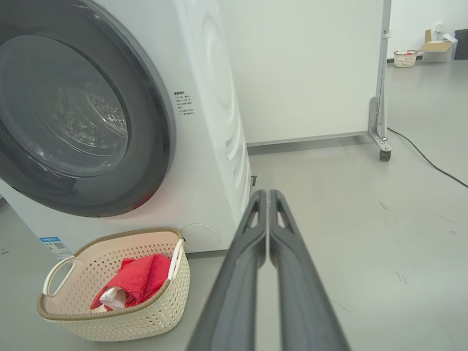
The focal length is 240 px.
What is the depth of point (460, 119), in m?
1.19
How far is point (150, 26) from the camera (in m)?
0.38
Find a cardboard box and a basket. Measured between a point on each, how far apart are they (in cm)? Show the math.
Cardboard box: at (437, 49), depth ≈ 264.0 cm
Basket: at (142, 321), depth ≈ 47.1 cm
Gap in the image plane ≈ 299.8 cm
Depth gap = 264.0 - 47.1 = 216.9 cm
Straight-line distance = √(gap in the image plane² + depth gap²) = √(299.8² + 216.9²) = 370.0 cm
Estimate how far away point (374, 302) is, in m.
0.51
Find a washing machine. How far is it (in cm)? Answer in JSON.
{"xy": [92, 108], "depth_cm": 47.3}
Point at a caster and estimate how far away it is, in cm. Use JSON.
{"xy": [385, 154], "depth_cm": 95.6}
